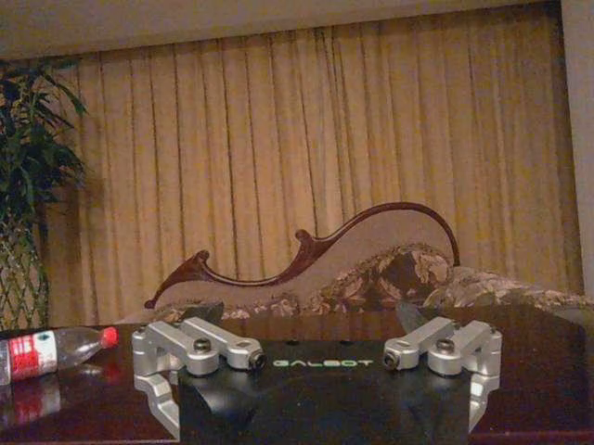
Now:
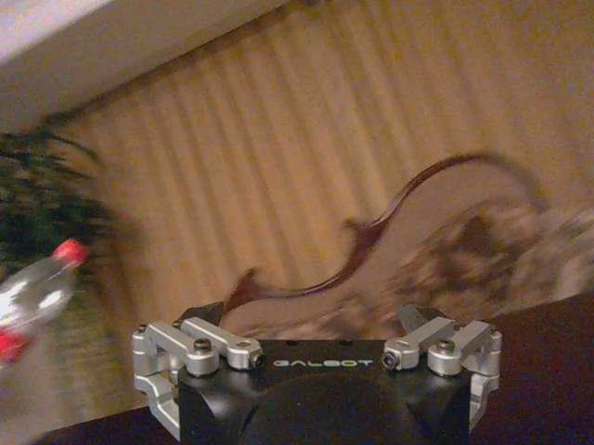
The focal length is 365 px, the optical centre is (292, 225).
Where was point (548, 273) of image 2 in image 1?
[442, 306]
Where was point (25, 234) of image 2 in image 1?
out of view
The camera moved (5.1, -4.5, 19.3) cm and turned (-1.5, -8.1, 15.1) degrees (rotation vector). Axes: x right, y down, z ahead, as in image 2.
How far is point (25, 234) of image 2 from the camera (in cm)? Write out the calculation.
Match in image 1: out of view, so can't triangulate
Depth ≈ 172.2 cm
